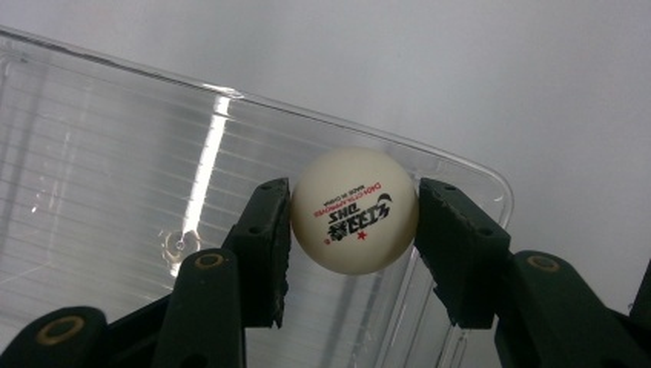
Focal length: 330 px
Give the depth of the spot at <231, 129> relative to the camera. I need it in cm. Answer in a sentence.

The depth of the spot at <231, 129> is 18.7 centimeters.

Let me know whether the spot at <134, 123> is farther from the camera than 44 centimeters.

no

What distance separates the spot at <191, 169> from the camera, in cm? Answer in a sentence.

Relative to the camera, the spot at <191, 169> sits at a depth of 18.8 centimeters.

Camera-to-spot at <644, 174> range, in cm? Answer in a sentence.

The picture puts the spot at <644, 174> at a depth of 18.2 centimeters.

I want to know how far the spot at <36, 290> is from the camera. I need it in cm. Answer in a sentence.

The distance from the camera to the spot at <36, 290> is 20.0 centimeters.

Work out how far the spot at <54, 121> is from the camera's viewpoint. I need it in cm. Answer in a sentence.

From the lens, the spot at <54, 121> is about 18.9 centimeters away.

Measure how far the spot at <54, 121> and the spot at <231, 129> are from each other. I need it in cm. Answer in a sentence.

The segment joining the spot at <54, 121> and the spot at <231, 129> has a length of 10.3 centimeters.

